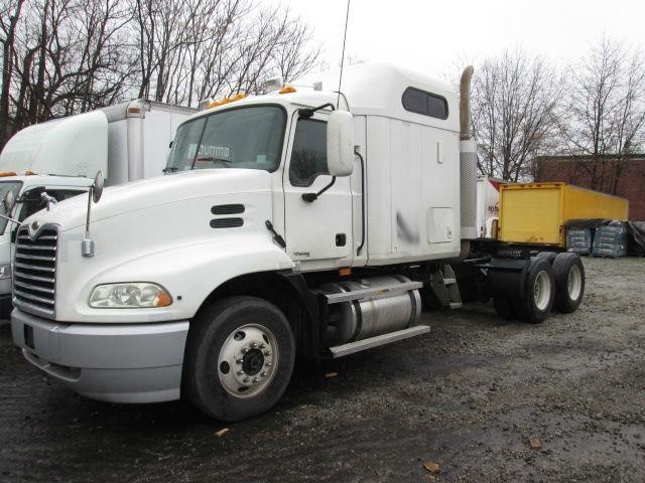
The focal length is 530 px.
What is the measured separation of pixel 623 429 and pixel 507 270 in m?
3.86

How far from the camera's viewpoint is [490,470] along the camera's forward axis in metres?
3.43

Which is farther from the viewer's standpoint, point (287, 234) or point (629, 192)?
point (629, 192)

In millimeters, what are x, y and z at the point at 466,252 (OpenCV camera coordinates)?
(1946, 143, 7125)

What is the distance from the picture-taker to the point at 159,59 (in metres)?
20.0

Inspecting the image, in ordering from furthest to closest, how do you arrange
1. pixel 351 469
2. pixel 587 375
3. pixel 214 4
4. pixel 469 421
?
pixel 214 4 > pixel 587 375 > pixel 469 421 > pixel 351 469

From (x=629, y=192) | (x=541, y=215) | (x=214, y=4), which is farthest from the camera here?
(x=629, y=192)

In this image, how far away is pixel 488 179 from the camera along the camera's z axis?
10.1 m

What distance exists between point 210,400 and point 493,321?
5499 millimetres

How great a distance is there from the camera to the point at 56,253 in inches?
146

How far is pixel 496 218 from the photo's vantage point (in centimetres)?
983

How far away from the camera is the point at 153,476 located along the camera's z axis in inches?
133

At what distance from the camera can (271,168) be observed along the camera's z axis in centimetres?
468

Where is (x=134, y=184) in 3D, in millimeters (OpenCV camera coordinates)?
(-1601, -485, 4477)

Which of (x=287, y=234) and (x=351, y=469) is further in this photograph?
(x=287, y=234)

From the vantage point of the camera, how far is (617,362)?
5918mm

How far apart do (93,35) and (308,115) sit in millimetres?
17360

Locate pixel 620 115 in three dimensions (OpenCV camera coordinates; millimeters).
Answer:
(18022, -7654, 31812)

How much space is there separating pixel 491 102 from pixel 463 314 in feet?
91.8

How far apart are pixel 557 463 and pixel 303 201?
288cm

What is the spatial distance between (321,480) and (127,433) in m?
1.69

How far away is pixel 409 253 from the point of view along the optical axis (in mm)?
5992

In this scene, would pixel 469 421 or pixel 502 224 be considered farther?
pixel 502 224
